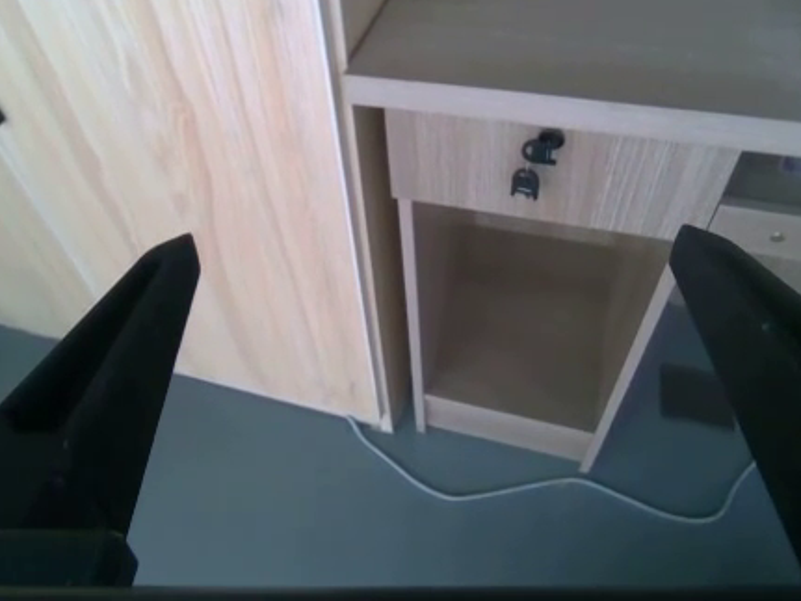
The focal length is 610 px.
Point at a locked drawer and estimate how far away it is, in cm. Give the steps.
Pixel: (591, 181)
Edges: (389, 155), (719, 197)
Size in the image = sqrt((719 - 389)^2 + (197 - 155)^2) = 333 px
Physical size: about 28.9 cm
Distance = focal length * physical size / size in the image = 610 * 28.9 / 333 = 52.9 cm
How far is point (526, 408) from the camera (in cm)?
92.8
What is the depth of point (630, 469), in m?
0.975
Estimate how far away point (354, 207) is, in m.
0.625
